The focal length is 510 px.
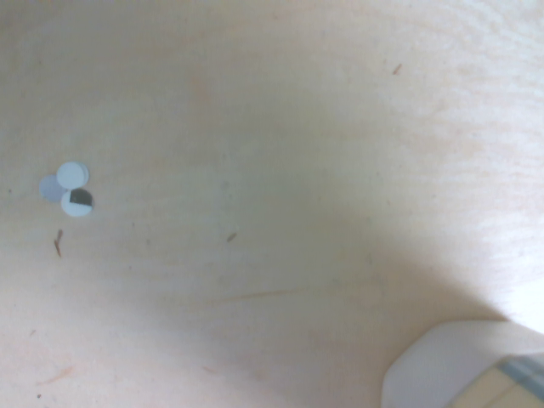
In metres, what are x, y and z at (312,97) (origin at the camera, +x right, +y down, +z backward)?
(0.012, -0.032, -0.154)

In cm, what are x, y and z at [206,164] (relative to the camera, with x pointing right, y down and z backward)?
(-2.0, -1.2, -15.6)

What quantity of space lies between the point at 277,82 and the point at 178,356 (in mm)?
90

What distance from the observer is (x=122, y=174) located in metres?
0.15

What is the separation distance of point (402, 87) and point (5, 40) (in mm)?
116

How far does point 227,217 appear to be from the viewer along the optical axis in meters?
0.16

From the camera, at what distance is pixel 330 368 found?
0.542 ft

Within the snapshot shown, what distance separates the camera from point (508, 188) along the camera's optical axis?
0.16m

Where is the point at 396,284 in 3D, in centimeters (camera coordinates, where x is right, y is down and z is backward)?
(3.9, 2.5, -16.2)

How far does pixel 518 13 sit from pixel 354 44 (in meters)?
0.05

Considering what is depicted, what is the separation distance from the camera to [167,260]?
159 mm

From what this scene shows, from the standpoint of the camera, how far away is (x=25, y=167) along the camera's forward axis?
0.504 ft

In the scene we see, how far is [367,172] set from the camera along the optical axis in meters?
0.16

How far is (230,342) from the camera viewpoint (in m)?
0.16

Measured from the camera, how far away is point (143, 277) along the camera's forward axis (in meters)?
0.16

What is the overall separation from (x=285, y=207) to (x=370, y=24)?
0.196 ft

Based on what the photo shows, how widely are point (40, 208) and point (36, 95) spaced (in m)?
0.03

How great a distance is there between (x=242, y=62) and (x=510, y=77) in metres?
0.08
